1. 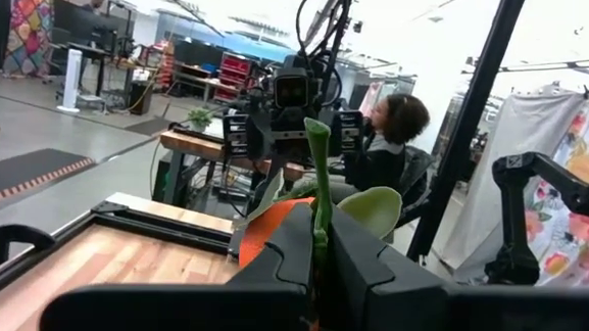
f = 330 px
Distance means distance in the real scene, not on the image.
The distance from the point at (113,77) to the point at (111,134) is 1.70 metres.
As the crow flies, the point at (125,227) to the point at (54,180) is 2.43 metres.
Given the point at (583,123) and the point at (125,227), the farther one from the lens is the point at (583,123).
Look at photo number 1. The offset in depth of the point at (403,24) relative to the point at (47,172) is 2.15 metres.
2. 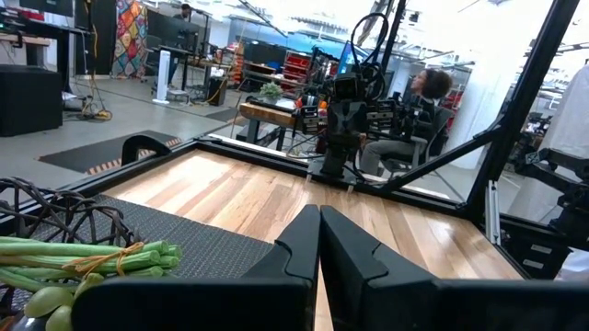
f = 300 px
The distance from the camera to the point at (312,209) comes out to 0.10 metres.
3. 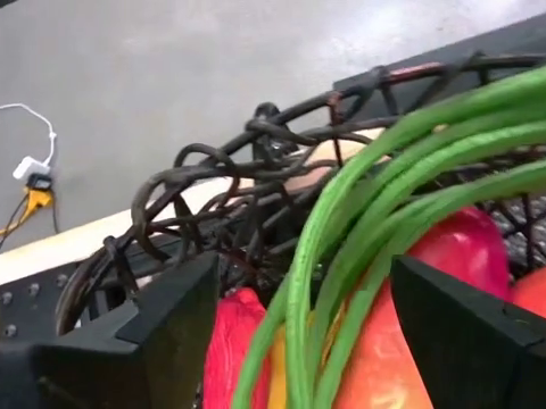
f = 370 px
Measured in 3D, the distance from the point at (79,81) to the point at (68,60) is 0.10 metres.
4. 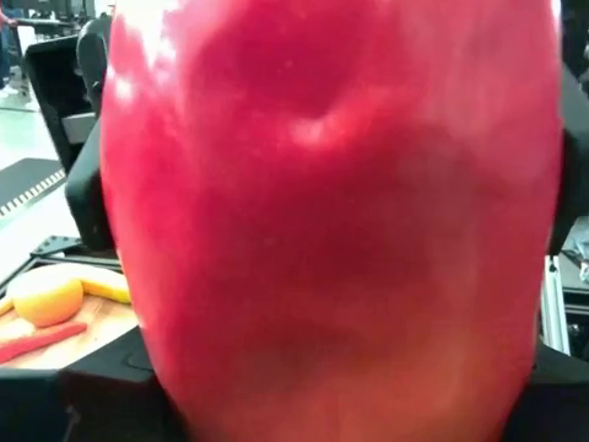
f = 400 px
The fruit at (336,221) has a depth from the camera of 0.05 metres.
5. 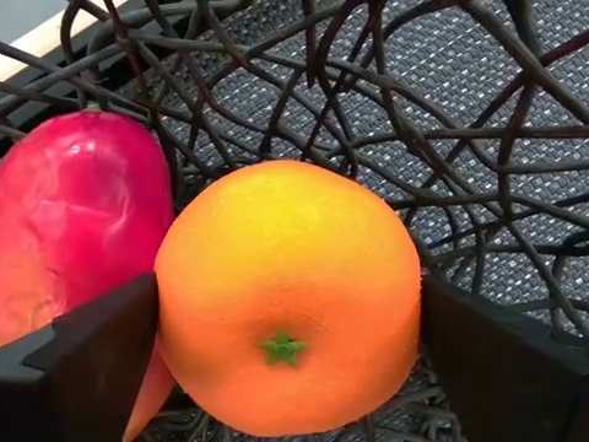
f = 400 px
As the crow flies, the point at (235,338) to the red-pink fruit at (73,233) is 0.06 metres.
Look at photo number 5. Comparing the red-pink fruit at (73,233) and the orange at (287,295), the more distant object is the red-pink fruit.
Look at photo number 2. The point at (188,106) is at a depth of 5.08 metres.
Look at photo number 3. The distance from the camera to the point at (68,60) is 1.36 metres.
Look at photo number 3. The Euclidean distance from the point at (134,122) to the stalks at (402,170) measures 1.25 metres.
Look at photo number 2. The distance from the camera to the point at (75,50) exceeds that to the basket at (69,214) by 3.52 metres.
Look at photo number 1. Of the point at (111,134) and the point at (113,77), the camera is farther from the point at (113,77).
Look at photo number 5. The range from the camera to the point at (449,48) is 0.18 metres.
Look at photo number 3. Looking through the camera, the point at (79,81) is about 1.33 metres away.
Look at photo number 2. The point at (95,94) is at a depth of 4.23 metres.
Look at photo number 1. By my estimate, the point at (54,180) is 2.59 metres from the camera.
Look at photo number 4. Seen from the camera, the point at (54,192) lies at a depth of 2.64 metres.
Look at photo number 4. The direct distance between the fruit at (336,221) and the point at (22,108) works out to 5.32 metres.
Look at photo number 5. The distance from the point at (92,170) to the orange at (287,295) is 0.07 metres.
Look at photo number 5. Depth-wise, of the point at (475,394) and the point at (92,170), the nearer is the point at (475,394).
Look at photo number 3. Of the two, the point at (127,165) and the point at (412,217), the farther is the point at (127,165).
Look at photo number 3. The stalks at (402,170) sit 0.15 metres from the camera.
